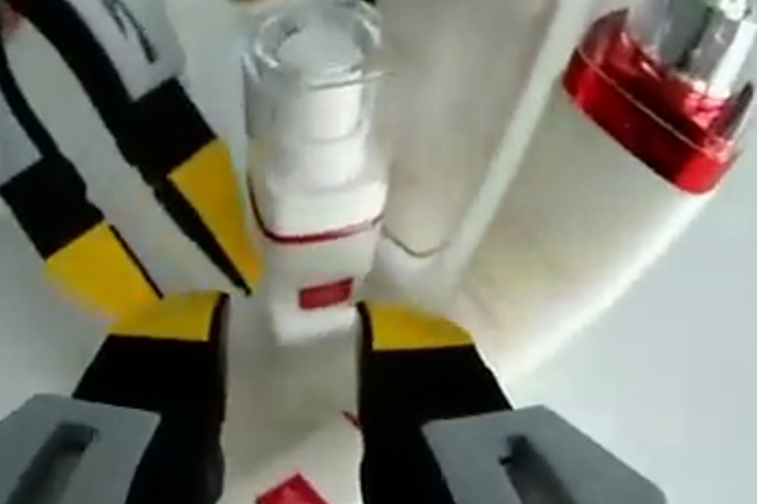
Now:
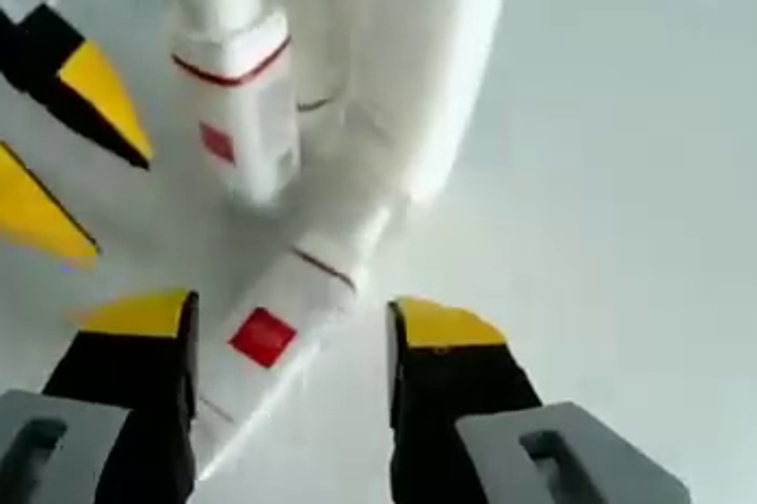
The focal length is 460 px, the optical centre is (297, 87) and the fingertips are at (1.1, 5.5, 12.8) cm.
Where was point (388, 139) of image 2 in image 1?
[494, 321]
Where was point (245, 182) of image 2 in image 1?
[299, 333]
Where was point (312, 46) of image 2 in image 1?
[445, 190]
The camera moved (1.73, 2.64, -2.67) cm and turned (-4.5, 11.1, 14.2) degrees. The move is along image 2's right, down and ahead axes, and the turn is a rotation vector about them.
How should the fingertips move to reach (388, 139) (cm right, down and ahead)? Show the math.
Same point in image 1: (494, 321)
Lens distortion: too large to triangulate
Depth ≈ 14.5 cm
Right of the camera = (x - centre x) * depth / focal length = (388 - 297) * 14.5 / 460 = 2.9 cm
Down from the camera = (y - centre y) * depth / focal length = (139 - 87) * 14.5 / 460 = 1.6 cm
Offset = (right, down, depth) - fingertips = (2.9, 1.6, 14.5) - (1.1, 5.5, 12.8) = (1.8, -3.9, 1.7) cm
Between the fingers? no
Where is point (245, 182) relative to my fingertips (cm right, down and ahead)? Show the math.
Same point in image 1: (299, 333)
Lens distortion: too large to triangulate
Depth ≈ 15.2 cm
Right of the camera = (x - centre x) * depth / focal length = (245 - 297) * 15.2 / 460 = -1.7 cm
Down from the camera = (y - centre y) * depth / focal length = (182 - 87) * 15.2 / 460 = 3.1 cm
Offset = (right, down, depth) - fingertips = (-1.7, 3.1, 15.2) - (1.1, 5.5, 12.8) = (-2.8, -2.4, 2.4) cm
Between the fingers? no
